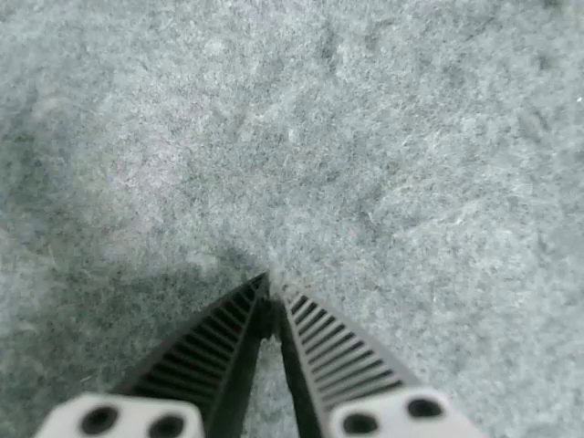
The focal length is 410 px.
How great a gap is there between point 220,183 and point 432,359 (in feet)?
0.293

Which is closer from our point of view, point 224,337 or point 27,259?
point 224,337

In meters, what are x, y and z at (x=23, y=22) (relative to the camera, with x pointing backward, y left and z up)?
(-0.154, 0.101, 0.073)

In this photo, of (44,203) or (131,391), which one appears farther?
(44,203)

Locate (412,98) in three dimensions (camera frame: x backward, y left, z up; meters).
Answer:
(-0.138, -0.040, 0.040)

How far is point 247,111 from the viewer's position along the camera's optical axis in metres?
0.143

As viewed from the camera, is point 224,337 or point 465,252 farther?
point 465,252

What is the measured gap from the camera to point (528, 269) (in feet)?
0.424

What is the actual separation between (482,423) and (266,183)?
101 mm

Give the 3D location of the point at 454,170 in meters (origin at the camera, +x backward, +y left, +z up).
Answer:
(-0.134, -0.053, 0.015)

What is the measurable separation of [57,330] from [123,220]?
0.043 meters

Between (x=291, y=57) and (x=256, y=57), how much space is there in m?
0.012

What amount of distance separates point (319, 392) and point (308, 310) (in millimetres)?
31

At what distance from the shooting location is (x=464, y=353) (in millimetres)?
128

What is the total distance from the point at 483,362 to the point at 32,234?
0.156 metres

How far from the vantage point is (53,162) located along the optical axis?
147 mm

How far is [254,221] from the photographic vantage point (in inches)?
5.45

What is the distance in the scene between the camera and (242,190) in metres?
0.140

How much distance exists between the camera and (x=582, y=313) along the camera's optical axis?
0.127 meters

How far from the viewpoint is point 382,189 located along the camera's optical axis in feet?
0.445

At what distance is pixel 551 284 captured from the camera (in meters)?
0.128
